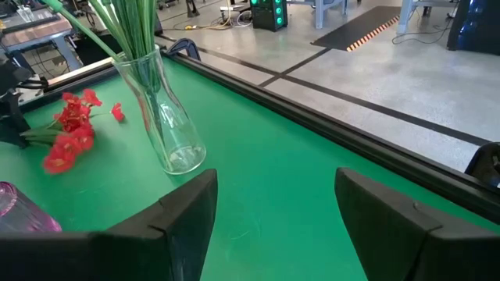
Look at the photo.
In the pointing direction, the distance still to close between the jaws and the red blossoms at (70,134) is 0.249 meters.
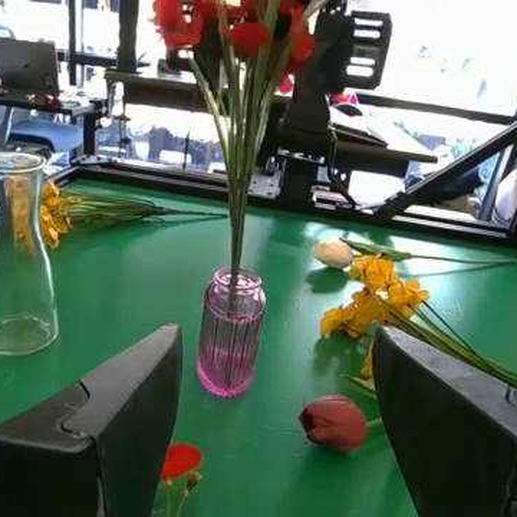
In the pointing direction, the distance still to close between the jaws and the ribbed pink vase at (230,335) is 0.173 meters.
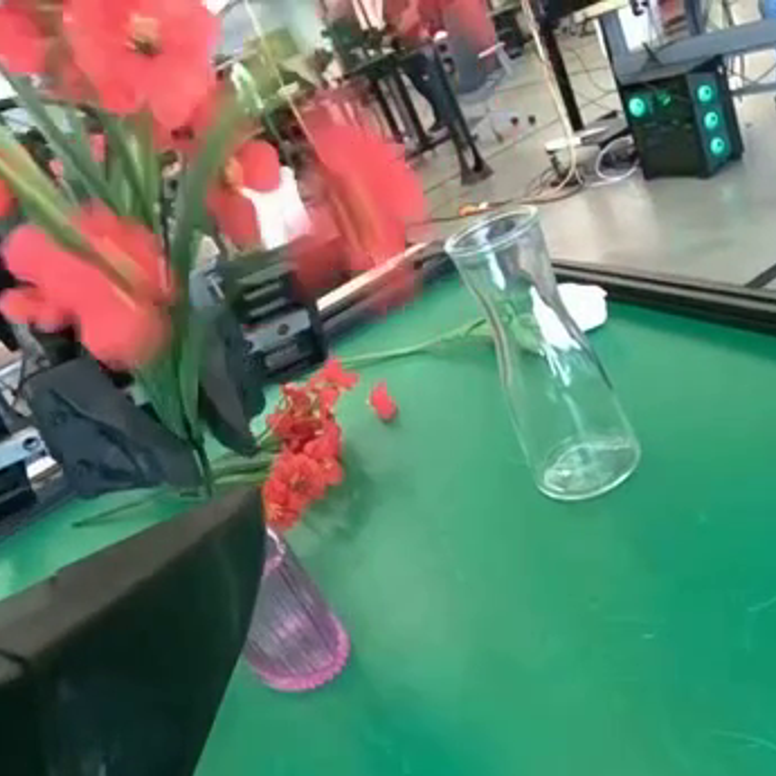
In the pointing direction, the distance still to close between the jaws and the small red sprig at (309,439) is 0.346 meters.
